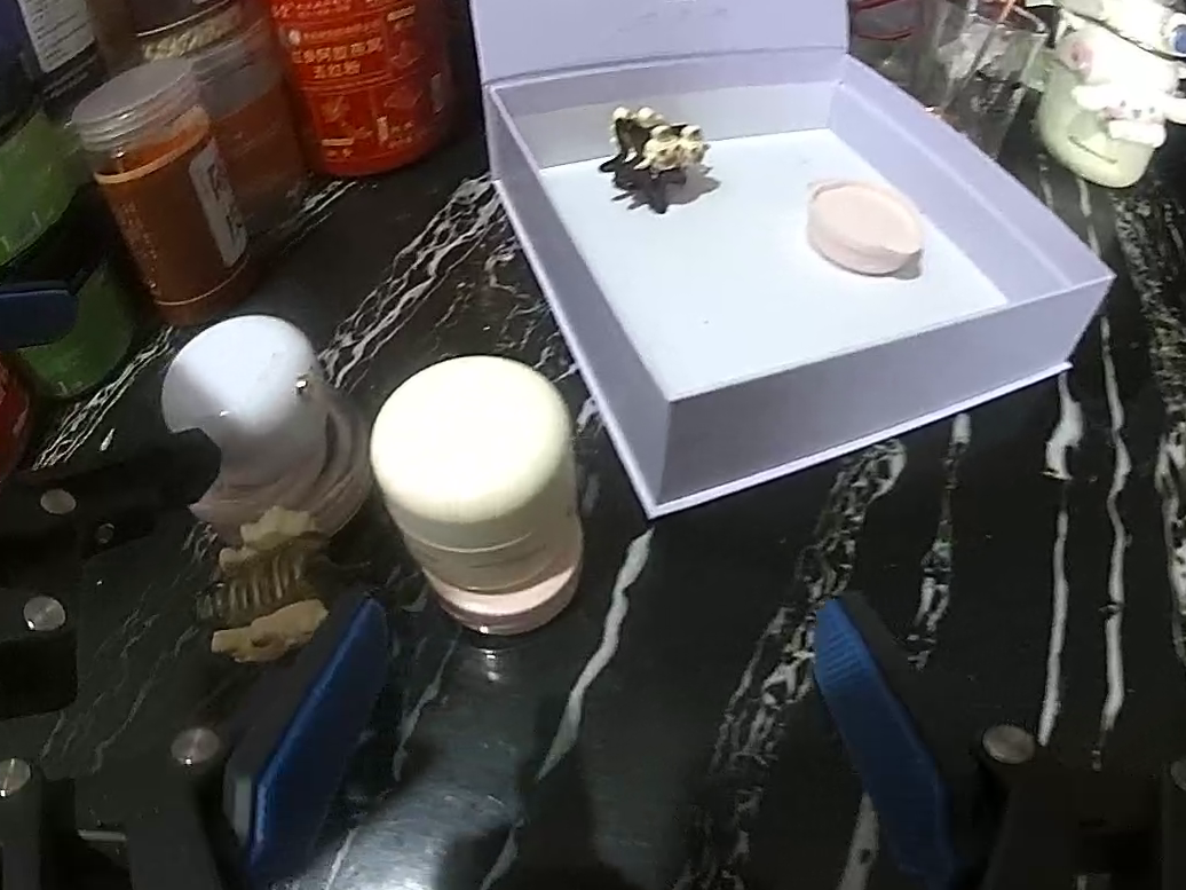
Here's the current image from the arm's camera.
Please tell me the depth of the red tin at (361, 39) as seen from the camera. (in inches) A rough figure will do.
12 in or so.
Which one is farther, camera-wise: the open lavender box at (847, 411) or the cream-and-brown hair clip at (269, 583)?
The open lavender box is further away.
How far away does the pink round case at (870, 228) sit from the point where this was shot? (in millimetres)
313 mm or so.
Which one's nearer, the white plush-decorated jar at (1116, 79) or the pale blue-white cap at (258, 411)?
That's the pale blue-white cap.
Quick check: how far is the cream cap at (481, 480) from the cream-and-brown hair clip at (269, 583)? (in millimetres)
I'd say 75 mm.
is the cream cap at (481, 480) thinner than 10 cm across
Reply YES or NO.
YES
